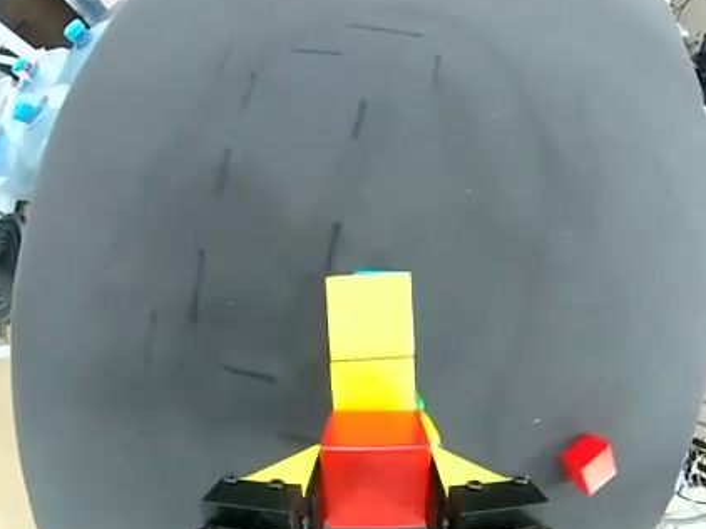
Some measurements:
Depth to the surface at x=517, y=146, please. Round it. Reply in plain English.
The distance between the lens and the surface at x=517, y=146 is 0.22 m.
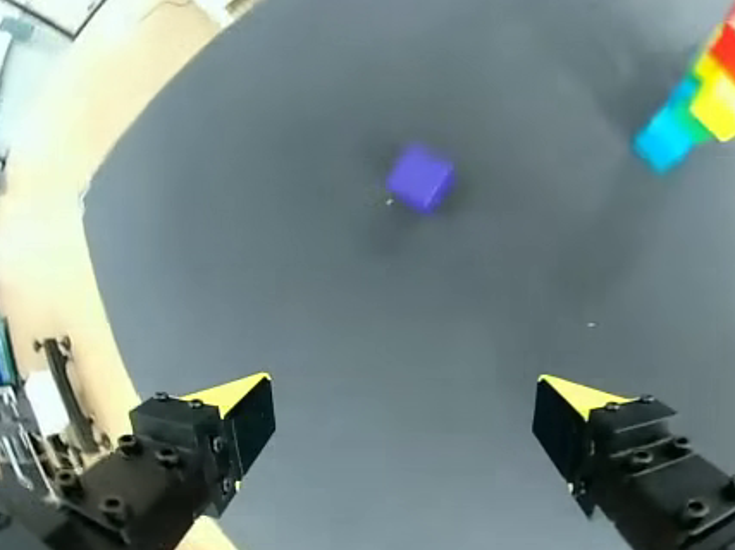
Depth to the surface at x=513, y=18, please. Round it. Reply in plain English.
The distance between the lens and the surface at x=513, y=18 is 0.22 m.
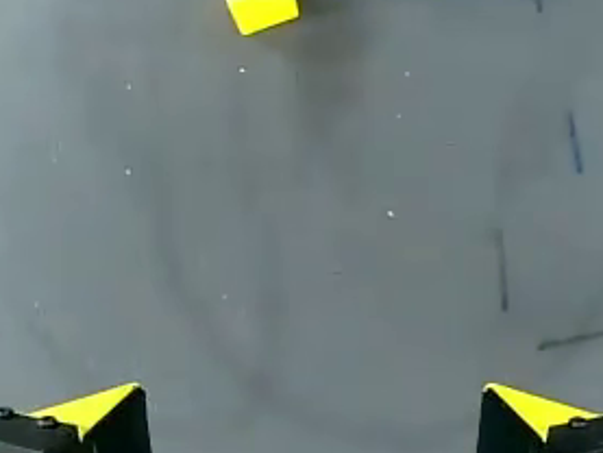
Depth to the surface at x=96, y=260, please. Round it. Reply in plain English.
The distance between the lens and the surface at x=96, y=260 is 0.21 m.
